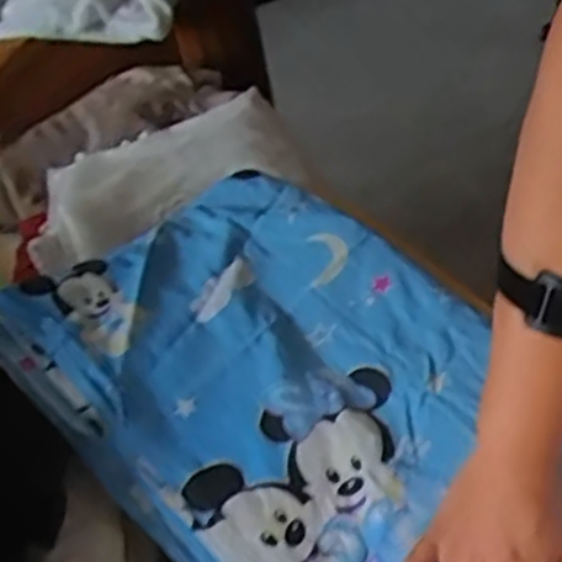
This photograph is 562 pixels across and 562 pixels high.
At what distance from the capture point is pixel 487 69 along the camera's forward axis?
2.10m

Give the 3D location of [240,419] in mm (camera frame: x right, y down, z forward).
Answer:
(-29, 102, 639)

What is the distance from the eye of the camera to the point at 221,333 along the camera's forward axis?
0.70 m

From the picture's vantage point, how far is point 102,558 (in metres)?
0.62

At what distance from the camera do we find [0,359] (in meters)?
0.70

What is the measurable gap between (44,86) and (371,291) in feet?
1.79

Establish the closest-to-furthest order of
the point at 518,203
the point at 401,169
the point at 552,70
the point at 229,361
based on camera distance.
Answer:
the point at 552,70
the point at 518,203
the point at 229,361
the point at 401,169

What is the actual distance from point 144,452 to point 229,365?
97 millimetres

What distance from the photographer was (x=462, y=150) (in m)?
2.02

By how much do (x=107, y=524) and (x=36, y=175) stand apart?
0.45 m

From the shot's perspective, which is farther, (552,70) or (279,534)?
(279,534)

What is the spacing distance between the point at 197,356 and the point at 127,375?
5.4 centimetres

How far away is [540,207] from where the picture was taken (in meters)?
0.45

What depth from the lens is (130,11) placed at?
1.01 metres

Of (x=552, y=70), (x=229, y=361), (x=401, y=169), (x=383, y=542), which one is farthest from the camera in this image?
(x=401, y=169)

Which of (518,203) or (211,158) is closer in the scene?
(518,203)

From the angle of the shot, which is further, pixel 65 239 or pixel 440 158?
pixel 440 158

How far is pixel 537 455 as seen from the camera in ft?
1.66

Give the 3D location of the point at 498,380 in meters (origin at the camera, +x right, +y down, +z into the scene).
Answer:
(0.132, 0.060, 0.518)

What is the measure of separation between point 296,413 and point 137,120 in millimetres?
474

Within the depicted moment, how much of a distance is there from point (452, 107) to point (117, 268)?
1.47 meters

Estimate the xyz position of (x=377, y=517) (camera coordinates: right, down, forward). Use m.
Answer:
(0.065, 0.159, 0.573)

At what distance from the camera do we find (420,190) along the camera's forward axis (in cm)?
198.1
